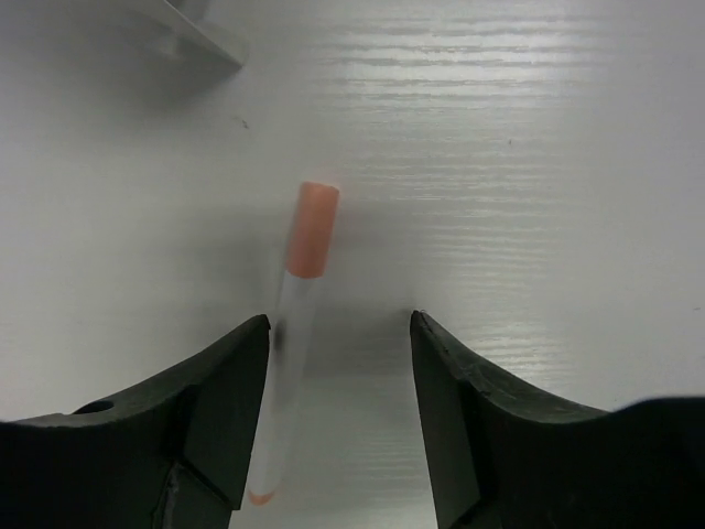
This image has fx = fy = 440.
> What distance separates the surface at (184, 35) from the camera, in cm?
13.4 cm
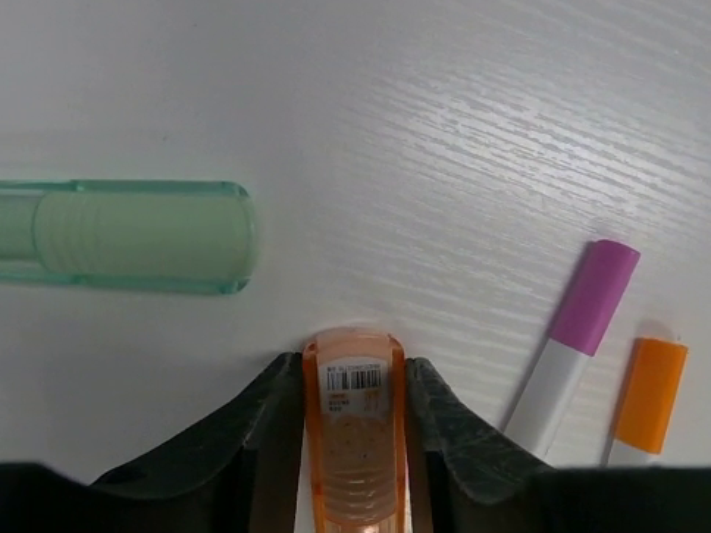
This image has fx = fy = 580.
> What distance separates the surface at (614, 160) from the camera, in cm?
15.5 cm
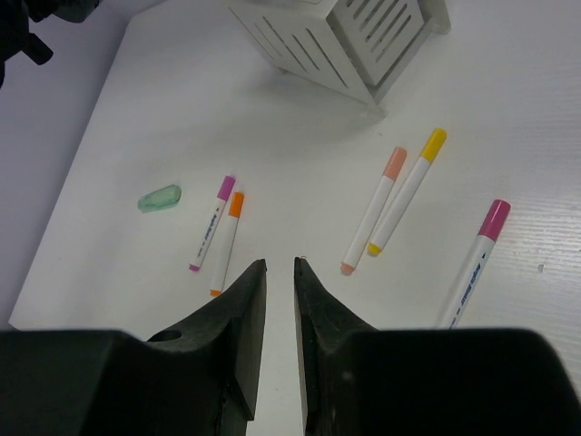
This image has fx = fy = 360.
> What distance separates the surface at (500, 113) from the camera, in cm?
28.7 cm
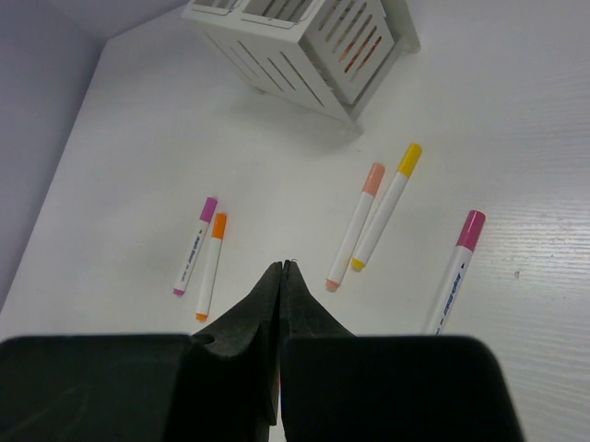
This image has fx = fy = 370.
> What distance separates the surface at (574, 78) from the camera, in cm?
27.3 cm
